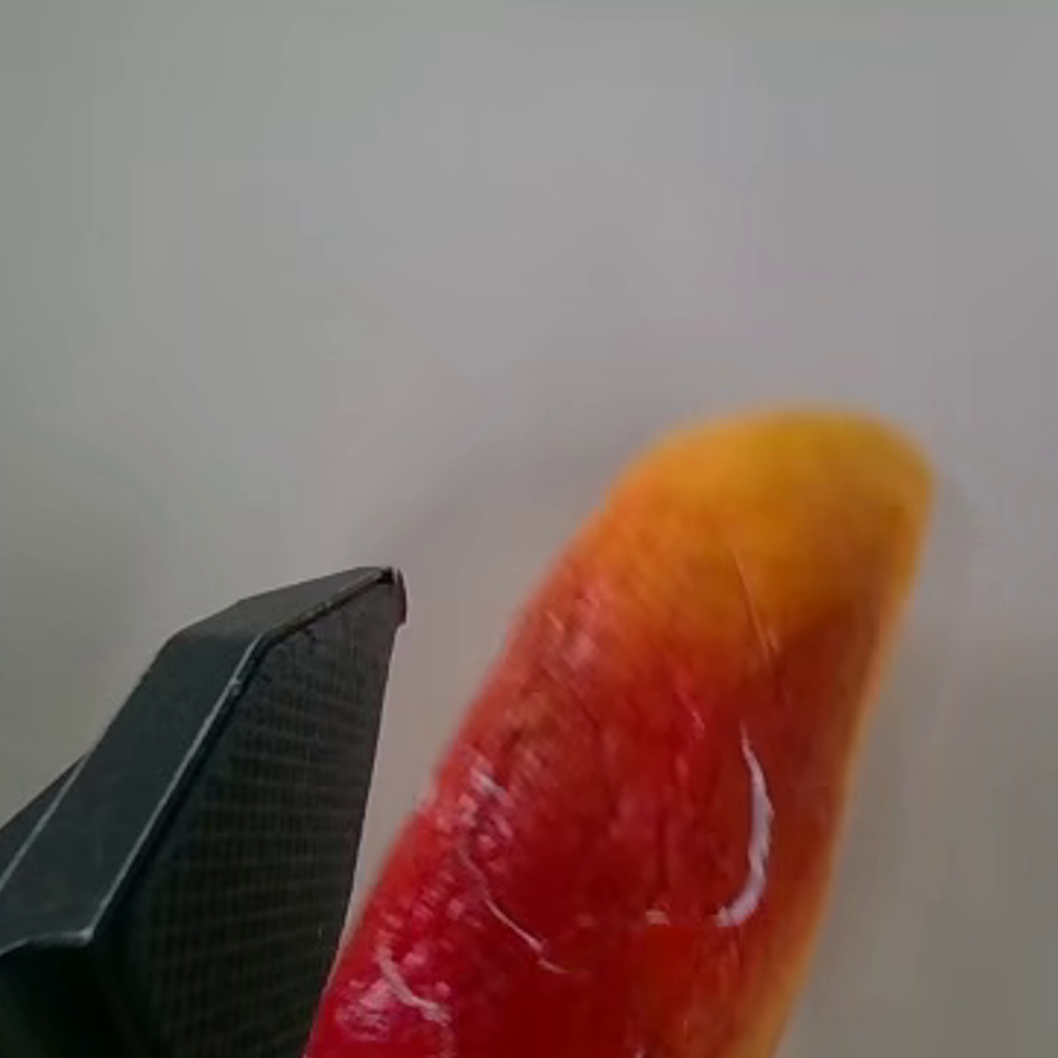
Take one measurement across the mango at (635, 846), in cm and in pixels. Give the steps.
Real size ≈ 4.6 cm
Opposite edges: (440, 771), (821, 919)
Apparent size = √((821 − 440)² + (919 − 771)²) = 409 px
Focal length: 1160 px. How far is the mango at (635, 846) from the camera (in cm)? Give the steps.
Distance from the camera = focal length × real size ÷ apparent size = 1160 × 4.6 ÷ 409 = 13.0 cm
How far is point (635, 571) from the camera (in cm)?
14.0
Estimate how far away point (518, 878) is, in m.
0.121
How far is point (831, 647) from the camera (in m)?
0.141
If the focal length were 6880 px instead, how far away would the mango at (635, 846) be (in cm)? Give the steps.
Distance from the camera = focal length × real size ÷ apparent size = 6880 × 4.6 ÷ 409 = 77.4 cm
